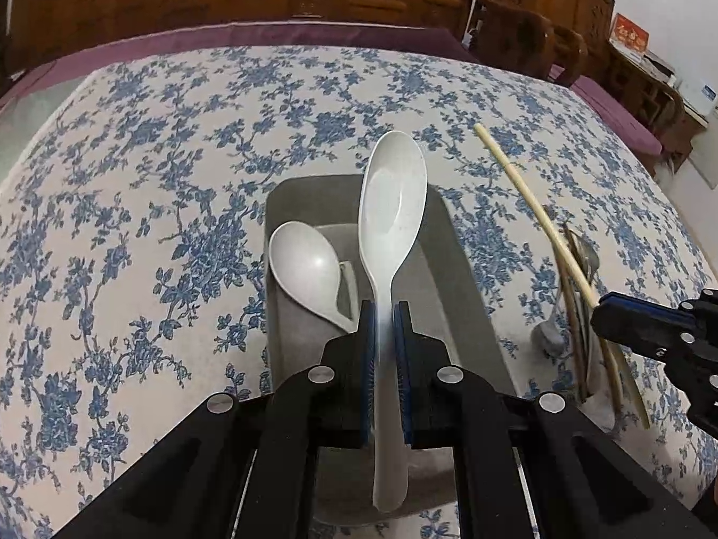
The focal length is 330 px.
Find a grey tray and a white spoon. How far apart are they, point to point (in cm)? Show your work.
Grey tray: at (434, 279), depth ≈ 24.6 cm
White spoon: at (304, 262), depth ≈ 20.7 cm
Gap across the image ≈ 9.1 cm
Depth gap = 24.6 - 20.7 = 3.9 cm
Total distance = √(gap across the image² + depth gap²) = √(9.1² + 3.9²) = 9.9 cm
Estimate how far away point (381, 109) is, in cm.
39.6
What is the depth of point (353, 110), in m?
0.383
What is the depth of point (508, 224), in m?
0.305
